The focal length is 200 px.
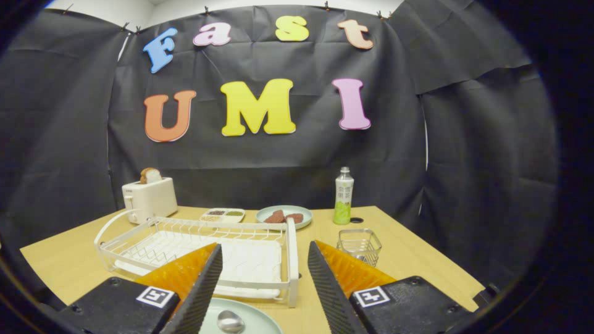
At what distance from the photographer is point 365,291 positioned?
6.9 centimetres

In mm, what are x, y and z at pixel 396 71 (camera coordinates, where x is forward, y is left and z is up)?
(884, -583, 597)

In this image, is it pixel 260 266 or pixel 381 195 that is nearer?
pixel 260 266

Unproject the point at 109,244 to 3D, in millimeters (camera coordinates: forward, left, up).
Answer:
(256, 410, -208)

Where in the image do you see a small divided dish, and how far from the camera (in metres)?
(224, 215), 0.724 metres

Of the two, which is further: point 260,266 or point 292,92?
point 292,92

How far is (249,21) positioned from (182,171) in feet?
3.413

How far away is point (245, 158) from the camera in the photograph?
2.886ft

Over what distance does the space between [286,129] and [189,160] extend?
49.4 centimetres

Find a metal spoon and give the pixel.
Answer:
[232, 324]

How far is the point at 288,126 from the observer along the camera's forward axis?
886mm

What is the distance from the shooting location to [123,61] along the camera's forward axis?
71.6 centimetres

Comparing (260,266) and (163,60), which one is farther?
(163,60)

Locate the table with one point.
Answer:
(64,261)

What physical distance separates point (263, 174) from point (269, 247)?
481mm

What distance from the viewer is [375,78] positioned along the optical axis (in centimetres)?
87.6

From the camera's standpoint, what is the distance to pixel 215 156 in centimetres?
86.7

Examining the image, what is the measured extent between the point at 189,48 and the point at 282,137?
80.3cm

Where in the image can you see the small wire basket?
(359, 244)

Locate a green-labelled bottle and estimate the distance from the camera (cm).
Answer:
[343, 195], 62.4 cm

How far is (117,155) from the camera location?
77.1 centimetres

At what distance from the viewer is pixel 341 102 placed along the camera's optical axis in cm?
88.7

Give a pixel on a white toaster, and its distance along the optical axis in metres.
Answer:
[149,198], 0.537 metres
